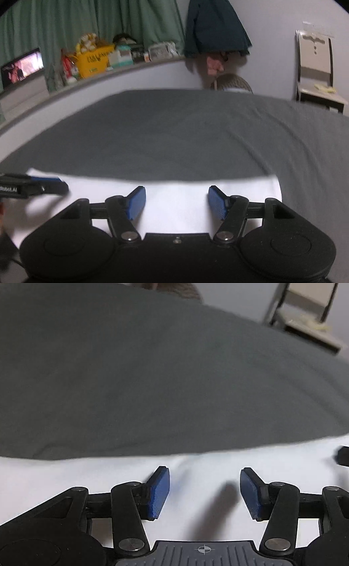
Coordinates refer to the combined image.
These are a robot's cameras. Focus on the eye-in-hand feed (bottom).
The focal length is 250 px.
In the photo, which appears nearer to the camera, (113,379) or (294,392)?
(113,379)

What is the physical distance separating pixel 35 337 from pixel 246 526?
0.346m

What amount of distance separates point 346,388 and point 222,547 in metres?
0.541

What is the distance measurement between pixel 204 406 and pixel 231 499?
11.7 cm

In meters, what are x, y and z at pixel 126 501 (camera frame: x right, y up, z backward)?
(-0.019, -0.030, -0.093)

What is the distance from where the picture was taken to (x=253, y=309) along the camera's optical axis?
1.539m

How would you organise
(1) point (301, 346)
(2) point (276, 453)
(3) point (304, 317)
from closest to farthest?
(2) point (276, 453), (1) point (301, 346), (3) point (304, 317)

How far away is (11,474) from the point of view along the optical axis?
15.5 cm

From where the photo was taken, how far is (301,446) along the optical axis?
260 mm

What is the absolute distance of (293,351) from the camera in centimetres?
51.9

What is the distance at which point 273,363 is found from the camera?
42.7cm

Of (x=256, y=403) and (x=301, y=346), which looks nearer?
(x=256, y=403)

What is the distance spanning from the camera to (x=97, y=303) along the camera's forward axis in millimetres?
452

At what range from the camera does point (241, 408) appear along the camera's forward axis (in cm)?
28.8

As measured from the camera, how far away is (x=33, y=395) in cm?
22.1

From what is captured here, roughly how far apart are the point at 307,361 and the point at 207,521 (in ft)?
1.559

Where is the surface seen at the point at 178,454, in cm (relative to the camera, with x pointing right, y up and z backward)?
(0.4, -2.6, -21.4)
